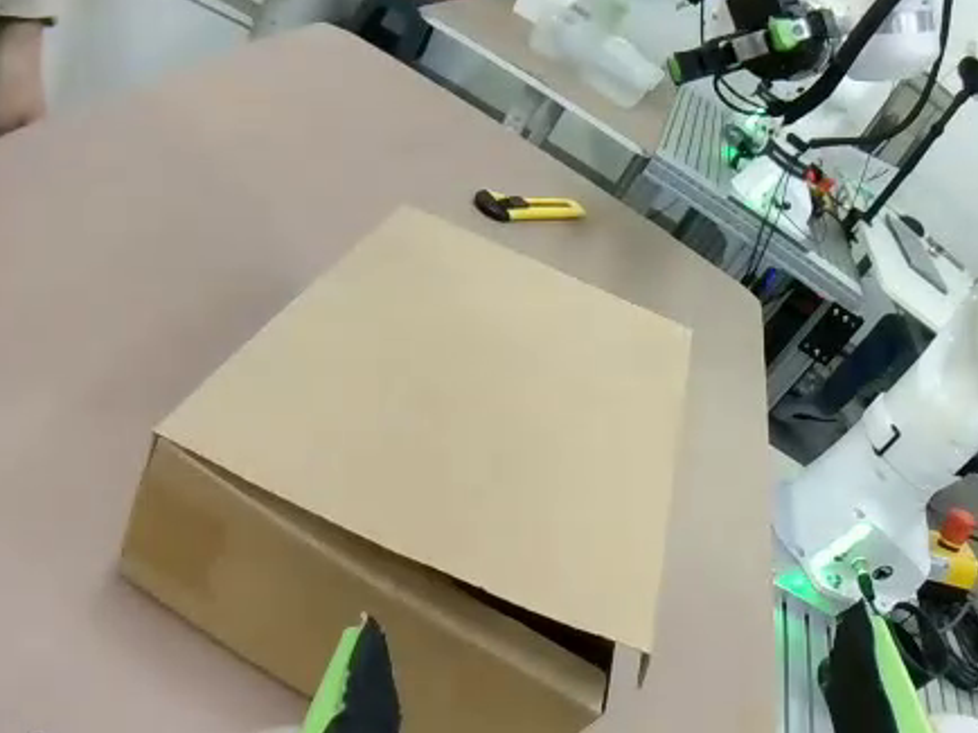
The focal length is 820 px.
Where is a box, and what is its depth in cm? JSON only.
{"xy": [436, 454], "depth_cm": 32.2}
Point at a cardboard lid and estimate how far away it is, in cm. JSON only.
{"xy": [456, 400], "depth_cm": 35.4}
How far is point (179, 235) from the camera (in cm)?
52.0
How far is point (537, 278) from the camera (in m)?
0.480
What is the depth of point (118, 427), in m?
0.375
